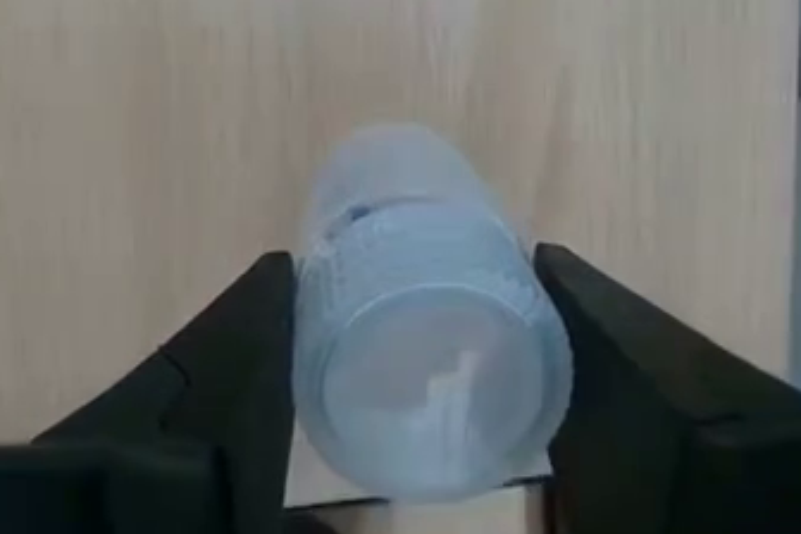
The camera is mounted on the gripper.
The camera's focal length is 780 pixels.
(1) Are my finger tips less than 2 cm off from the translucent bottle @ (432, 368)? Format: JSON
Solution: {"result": false}
